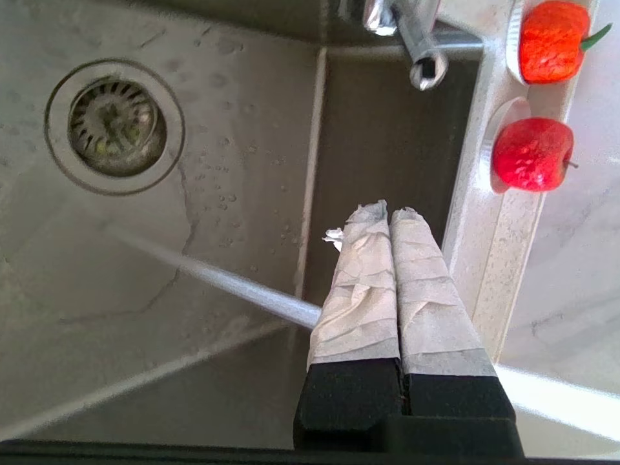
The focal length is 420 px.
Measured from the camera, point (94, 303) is thirty-eight centimetres away.
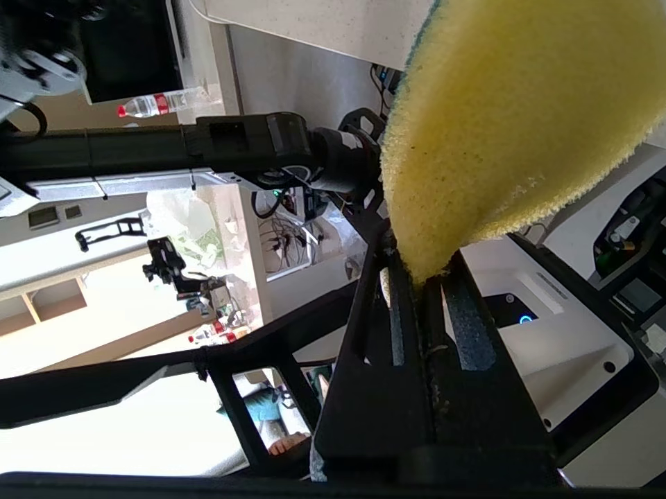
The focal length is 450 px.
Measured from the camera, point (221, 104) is one hundred twenty-one centimetres away.
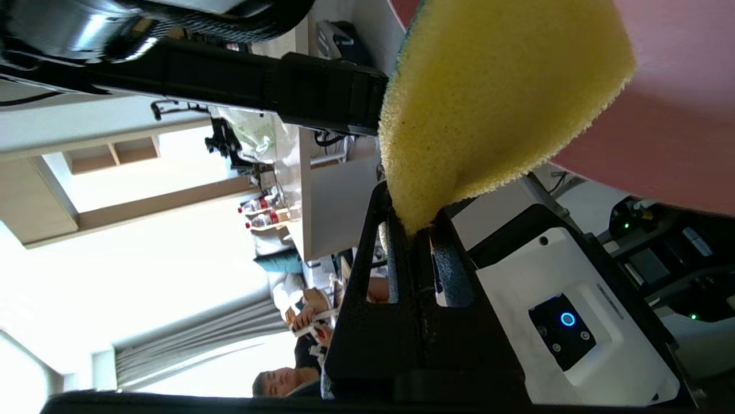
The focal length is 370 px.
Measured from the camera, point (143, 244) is three hundred forty-two centimetres away.
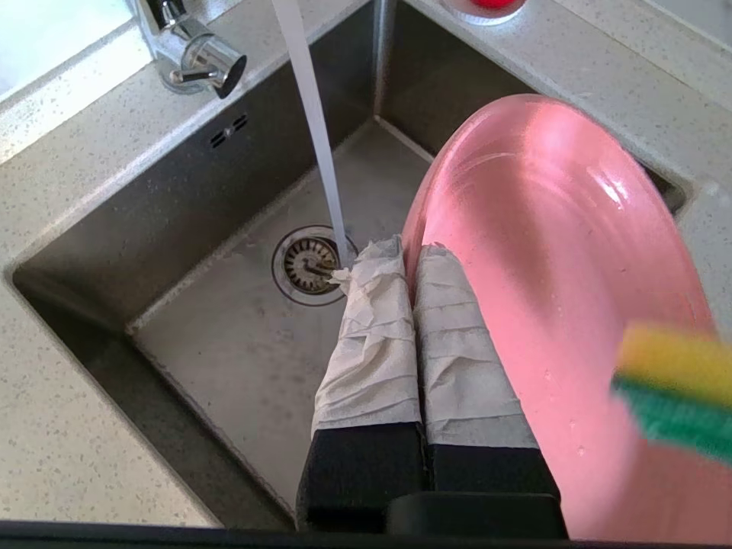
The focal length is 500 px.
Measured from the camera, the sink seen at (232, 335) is fifty-seven centimetres away.
